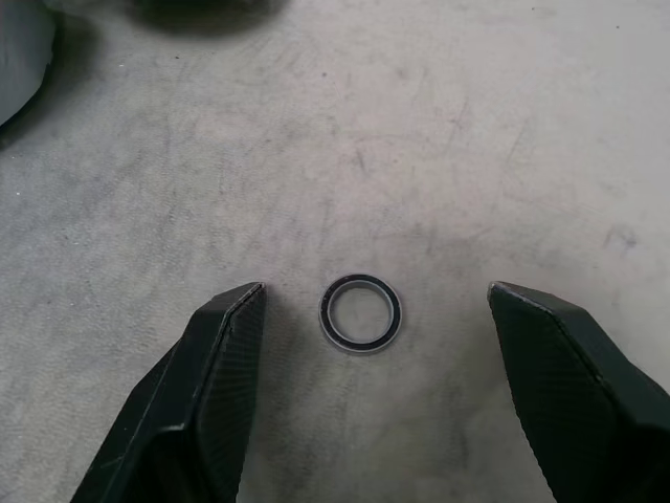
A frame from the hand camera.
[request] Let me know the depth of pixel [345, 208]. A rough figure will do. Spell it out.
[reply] twelve centimetres
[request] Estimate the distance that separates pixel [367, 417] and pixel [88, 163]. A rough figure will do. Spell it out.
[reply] ten centimetres
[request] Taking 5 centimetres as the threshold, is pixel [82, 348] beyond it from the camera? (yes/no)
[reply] yes
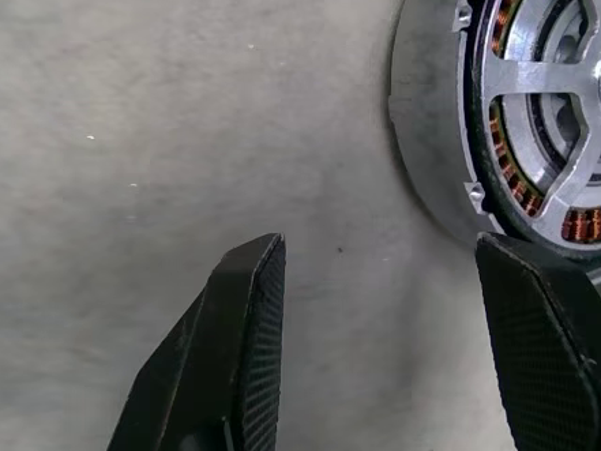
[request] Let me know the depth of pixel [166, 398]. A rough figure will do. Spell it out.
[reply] six centimetres
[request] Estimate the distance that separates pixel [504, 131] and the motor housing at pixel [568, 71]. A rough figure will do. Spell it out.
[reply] two centimetres
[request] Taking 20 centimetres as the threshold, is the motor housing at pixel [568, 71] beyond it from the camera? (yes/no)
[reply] no
